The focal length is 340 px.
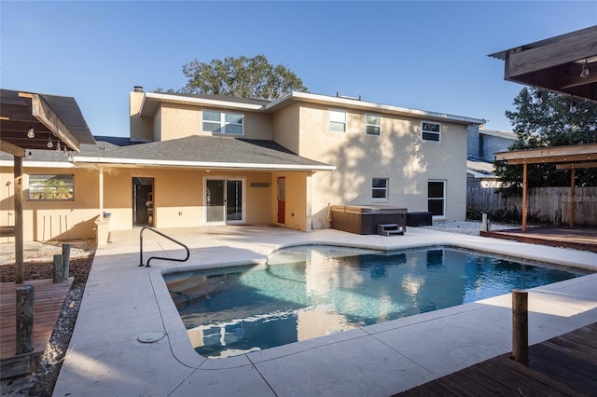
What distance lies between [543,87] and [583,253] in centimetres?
850

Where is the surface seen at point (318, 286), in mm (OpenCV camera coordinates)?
(410, 1803, 6957)

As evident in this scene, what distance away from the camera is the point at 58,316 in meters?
4.27

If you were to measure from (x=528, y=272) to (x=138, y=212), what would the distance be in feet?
44.2

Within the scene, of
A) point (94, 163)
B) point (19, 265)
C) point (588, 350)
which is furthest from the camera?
point (94, 163)

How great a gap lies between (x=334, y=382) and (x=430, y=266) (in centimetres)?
662

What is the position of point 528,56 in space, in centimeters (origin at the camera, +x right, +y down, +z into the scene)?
(185, -115, 274)

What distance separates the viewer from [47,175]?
37.1 ft

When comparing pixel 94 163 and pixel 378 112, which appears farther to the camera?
pixel 378 112

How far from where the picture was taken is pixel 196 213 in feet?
46.0

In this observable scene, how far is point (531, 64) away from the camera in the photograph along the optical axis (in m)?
2.71

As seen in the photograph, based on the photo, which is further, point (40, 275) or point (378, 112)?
point (378, 112)

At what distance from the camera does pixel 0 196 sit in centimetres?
1074

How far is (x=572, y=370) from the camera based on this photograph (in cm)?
294

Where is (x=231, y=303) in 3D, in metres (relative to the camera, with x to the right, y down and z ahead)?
(-1.18, 1.85, 6.01)

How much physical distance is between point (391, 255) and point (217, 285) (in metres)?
5.25

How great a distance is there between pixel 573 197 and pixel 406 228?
6989mm

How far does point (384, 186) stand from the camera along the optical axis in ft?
50.5

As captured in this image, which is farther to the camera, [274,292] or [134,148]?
[134,148]

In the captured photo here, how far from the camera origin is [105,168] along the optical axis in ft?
40.9

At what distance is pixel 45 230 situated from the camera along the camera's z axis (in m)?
11.2

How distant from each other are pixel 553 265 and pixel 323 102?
8998 mm

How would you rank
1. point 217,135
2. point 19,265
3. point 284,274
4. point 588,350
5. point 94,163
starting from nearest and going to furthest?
point 588,350 < point 19,265 < point 284,274 < point 94,163 < point 217,135
